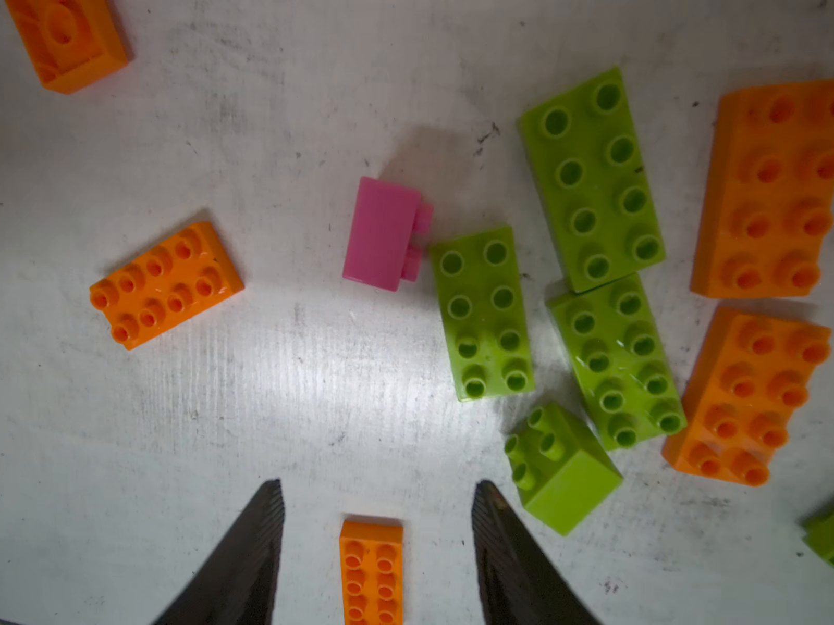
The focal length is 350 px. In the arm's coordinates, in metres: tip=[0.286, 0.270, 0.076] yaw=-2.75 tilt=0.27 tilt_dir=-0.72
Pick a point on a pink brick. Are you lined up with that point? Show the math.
Pink brick: at (383, 233)
Going straight down, the gripper lands at: (399, 387)
Offset right in the picture ≈ -0.005 m
Offset up in the picture ≈ 0.067 m
Picture right, in the arm's axes = (cos(yaw), sin(yaw)) = (cos(-2.75), sin(-2.75)) = (-0.924, -0.382)
Picture up, in the arm's axes = (-sin(yaw), cos(yaw)) = (0.382, -0.924)
Move = offset right × picture right + offset up × picture up = -0.005 × (-0.924, -0.382) + 0.067 × (0.382, -0.924) = (0.030, -0.060) m
Goal = tip + move = (0.286, 0.270) + (0.030, -0.060) = (0.316, 0.210) m
Distance to move = √(0.030² + (-0.060)²) = 0.067 m
Lined up (within 0.02 m)? 0.067 ≥ 0.02, so no
